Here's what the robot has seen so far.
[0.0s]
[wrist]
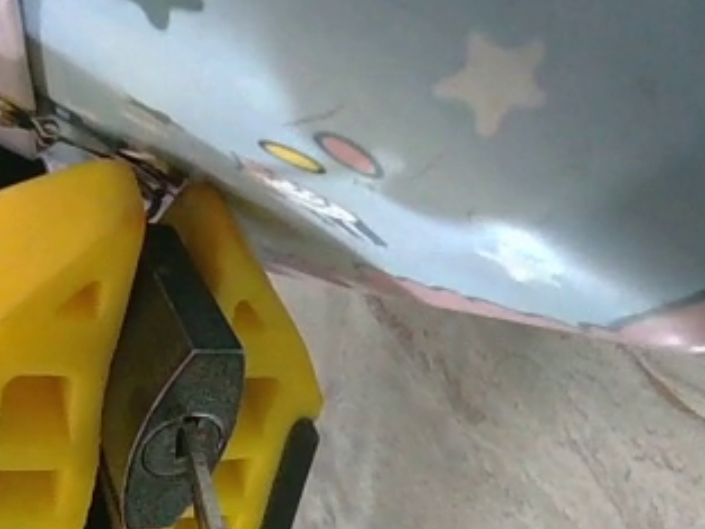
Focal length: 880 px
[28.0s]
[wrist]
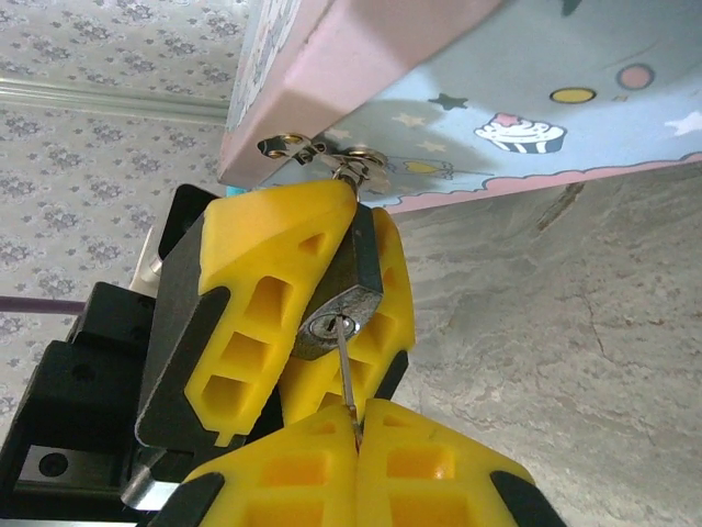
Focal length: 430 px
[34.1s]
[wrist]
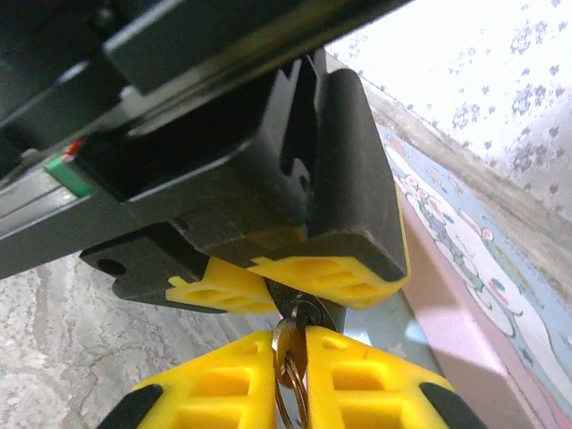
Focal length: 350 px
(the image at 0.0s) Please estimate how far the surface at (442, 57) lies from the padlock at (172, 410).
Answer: 5.8cm
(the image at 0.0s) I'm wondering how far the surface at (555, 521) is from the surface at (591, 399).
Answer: 3.9cm
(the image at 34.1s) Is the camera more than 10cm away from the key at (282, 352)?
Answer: no
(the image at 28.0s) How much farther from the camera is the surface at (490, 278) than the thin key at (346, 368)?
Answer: 7.2cm
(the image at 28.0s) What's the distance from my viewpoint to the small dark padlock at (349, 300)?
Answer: 9.4cm
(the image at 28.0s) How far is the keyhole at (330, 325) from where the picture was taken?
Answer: 10.0cm
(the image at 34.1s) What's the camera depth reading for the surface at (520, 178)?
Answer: 55.0cm
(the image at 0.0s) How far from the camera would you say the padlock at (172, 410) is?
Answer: 10.6cm
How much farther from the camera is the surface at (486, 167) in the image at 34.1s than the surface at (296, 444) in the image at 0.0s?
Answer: 39.5cm
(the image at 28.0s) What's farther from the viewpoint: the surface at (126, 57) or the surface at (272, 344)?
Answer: the surface at (126, 57)
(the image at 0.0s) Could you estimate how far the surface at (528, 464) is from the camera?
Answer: 23.9cm
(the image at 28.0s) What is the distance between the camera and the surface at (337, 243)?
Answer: 9.8cm
